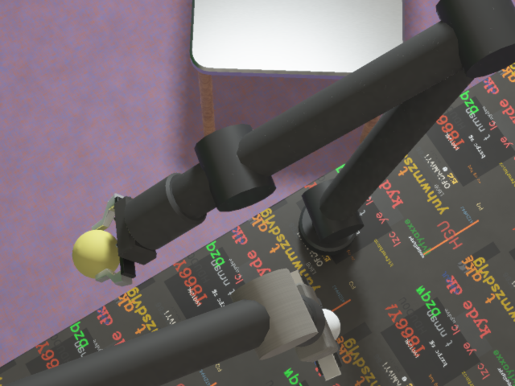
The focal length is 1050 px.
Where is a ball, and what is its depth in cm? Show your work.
Position in the image: (95, 252)
Opposite edges: (73, 256), (117, 250)
Size in the image = √((117 − 73)² + (256 − 250)²) = 44 px
Actual size ≈ 5.1 cm
Depth = focal length × actual size / size in the image = 1050 × 5.1 / 44 = 121.7 cm
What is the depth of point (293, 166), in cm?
255.3
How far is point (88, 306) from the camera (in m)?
2.450
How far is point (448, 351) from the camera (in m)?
1.511
